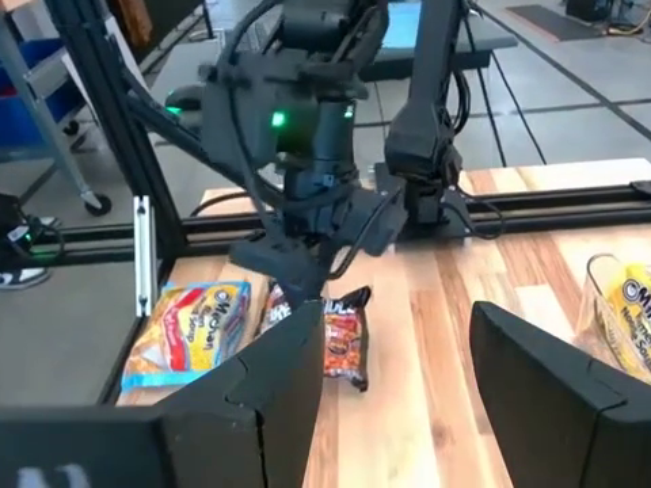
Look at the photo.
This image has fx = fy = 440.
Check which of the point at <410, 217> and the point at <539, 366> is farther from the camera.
The point at <410, 217>
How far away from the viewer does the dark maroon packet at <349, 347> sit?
Approximately 44.1 cm
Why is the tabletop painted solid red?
It isn't, it's light wood.
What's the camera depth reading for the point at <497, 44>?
Approximately 88.7 cm
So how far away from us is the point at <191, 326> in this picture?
Approximately 48.5 cm
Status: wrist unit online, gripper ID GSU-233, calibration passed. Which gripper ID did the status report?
GSU-233
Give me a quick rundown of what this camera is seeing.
A wooden work surface with a few snack packets on it, and a black robot arm with green lights reaching down toward them. Dark gripper jaws fill the bottom of the frame. Behind the black frame rails there's a grey floor with a blue bin on a cart at the left.
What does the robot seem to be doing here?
Looks like picking up snack packets.
